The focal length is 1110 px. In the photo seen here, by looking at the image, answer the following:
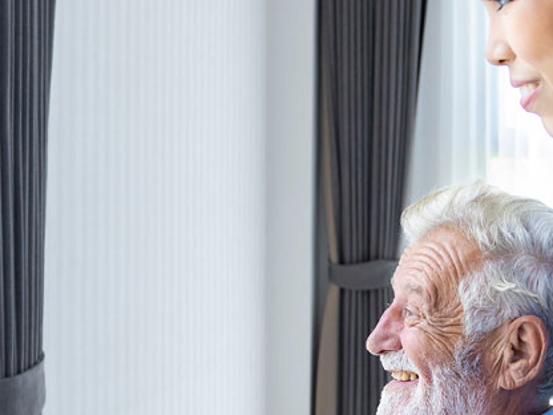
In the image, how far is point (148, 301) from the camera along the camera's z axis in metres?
2.52

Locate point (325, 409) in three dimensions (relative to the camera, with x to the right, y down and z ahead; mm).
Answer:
(154, 638, 3493)

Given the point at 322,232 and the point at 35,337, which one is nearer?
the point at 35,337

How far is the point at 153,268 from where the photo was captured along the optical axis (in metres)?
2.54

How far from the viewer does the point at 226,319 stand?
10.3 feet

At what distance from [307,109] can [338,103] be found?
10 centimetres

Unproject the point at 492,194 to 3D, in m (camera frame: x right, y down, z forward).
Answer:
(0.28, -0.02, 1.42)

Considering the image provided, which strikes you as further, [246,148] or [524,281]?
[246,148]

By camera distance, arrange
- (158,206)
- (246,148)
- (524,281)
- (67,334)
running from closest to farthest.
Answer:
(524,281) < (67,334) < (158,206) < (246,148)

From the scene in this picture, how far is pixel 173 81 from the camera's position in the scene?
2.67m

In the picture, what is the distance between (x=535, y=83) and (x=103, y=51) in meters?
1.30

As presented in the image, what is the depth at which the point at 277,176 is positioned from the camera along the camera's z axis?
3538 mm

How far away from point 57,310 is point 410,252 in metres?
0.87

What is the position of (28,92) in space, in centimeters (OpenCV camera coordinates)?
(-39, -18, 174)

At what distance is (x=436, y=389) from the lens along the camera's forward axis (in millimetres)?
1353

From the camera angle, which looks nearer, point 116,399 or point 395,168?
point 116,399

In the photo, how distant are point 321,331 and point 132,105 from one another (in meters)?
1.34

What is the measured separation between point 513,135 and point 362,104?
1.71 feet

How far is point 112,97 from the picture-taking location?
230cm

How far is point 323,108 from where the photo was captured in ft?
11.5

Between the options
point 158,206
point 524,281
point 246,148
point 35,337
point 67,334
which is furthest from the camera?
point 246,148

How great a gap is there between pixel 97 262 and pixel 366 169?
4.53ft

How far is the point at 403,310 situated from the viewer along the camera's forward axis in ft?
4.59
